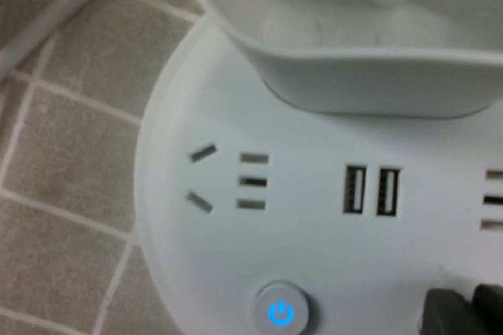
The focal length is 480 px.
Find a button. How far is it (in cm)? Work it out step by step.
Pixel: (282, 306)
Edge pixels: (253, 311), (308, 311)
Span in pixels = 308 - 253 = 55 px
True span: about 1.5 cm
Depth = focal length * true span / span in pixels = 480 * 1.5 / 55 = 13.1 cm
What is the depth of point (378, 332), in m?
0.13
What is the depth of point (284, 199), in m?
0.13
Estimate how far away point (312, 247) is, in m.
0.13
